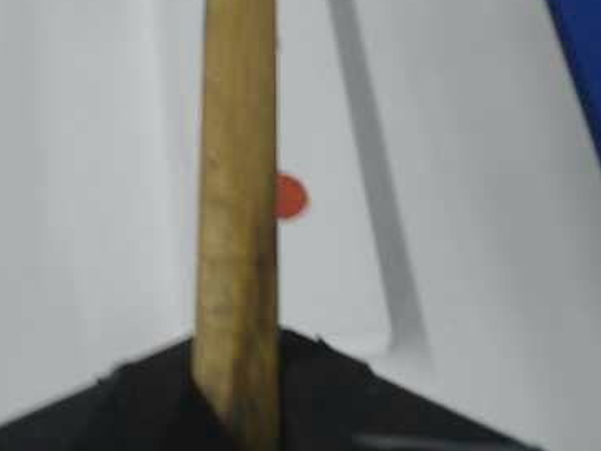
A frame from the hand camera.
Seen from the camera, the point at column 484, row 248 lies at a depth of 36 centimetres.
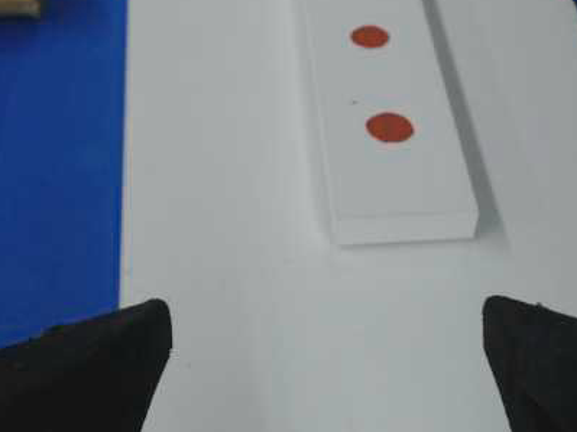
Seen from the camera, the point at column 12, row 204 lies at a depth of 39 centimetres.
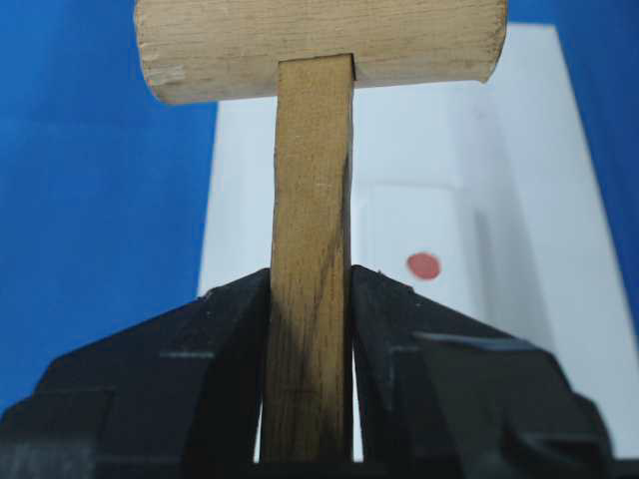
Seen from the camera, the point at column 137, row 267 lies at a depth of 34 centimetres.
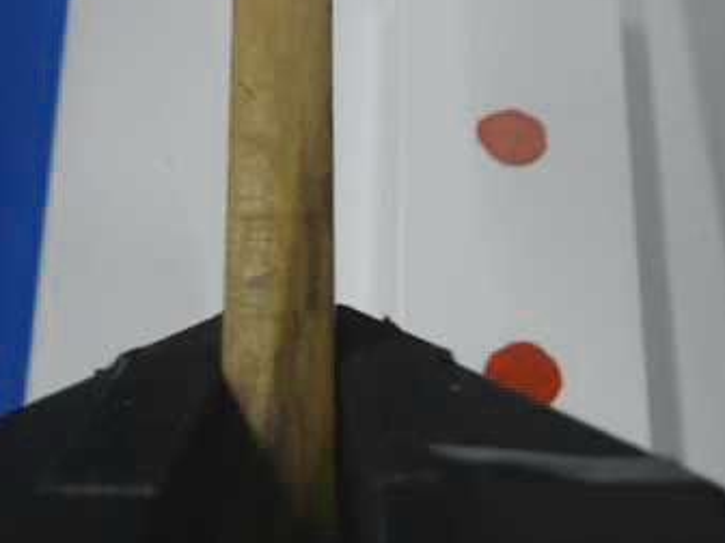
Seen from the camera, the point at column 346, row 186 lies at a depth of 35 centimetres.
